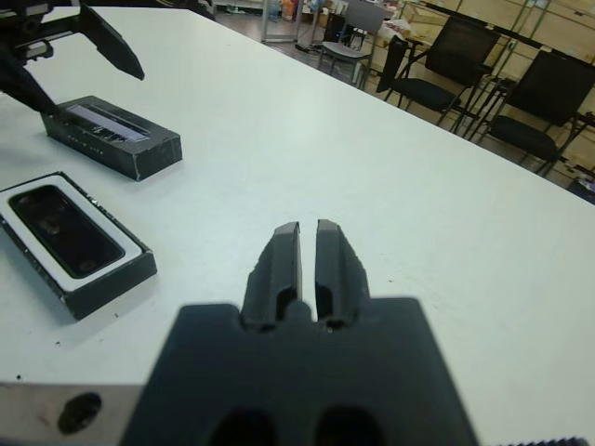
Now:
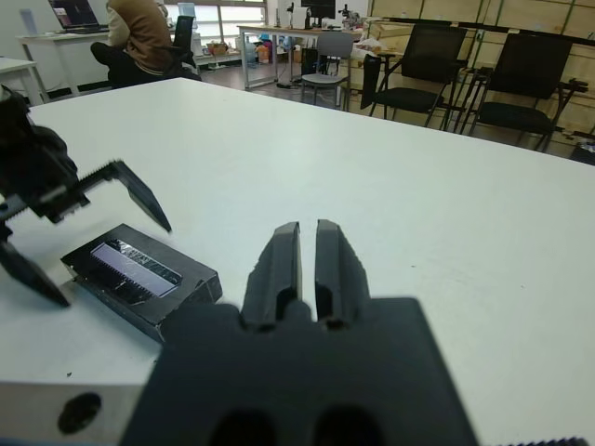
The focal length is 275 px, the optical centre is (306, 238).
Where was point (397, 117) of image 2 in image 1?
[410, 109]
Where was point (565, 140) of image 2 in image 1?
[566, 172]
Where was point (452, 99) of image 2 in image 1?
[468, 104]
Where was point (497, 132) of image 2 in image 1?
[504, 148]
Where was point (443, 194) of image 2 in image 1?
[441, 204]
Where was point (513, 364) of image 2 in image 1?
[473, 412]
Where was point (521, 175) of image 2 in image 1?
[522, 200]
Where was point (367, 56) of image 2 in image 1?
[395, 37]
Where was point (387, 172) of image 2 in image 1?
[387, 166]
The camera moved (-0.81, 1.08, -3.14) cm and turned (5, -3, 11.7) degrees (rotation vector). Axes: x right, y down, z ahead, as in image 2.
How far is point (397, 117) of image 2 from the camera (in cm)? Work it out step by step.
Same point in image 1: (410, 109)
Lens distortion: small
With the camera's turn undone = (410, 109) rotated by (-5, 3, -11.7) degrees = (397, 116)
Disparity in y = 116 - 117 = -1 px, too small to triangulate
Depth ≈ 244.2 cm
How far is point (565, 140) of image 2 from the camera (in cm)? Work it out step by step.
Same point in image 1: (566, 172)
Lens distortion: small
With the camera's turn undone = (566, 172) rotated by (-5, 3, -11.7) degrees = (570, 140)
Disparity in x = 570 - 565 = 5 px, too small to triangulate
Depth ≈ 200.4 cm
